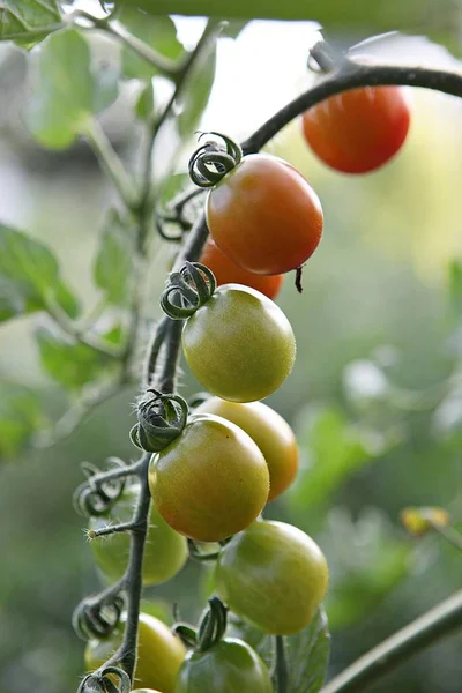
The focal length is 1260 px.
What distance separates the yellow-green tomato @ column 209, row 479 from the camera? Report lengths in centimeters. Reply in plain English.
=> The yellow-green tomato @ column 209, row 479 has a depth from the camera of 28.6 centimeters.
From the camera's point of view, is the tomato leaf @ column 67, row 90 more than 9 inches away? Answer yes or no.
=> yes
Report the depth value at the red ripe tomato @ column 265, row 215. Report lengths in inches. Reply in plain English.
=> From the lens, the red ripe tomato @ column 265, row 215 is about 11.4 inches away.
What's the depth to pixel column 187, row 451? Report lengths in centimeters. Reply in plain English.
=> The camera sees pixel column 187, row 451 at a depth of 28.7 centimeters.
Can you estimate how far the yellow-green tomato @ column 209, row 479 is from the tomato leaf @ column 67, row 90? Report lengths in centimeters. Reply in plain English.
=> The distance of the tomato leaf @ column 67, row 90 from the yellow-green tomato @ column 209, row 479 is about 20.7 centimeters.
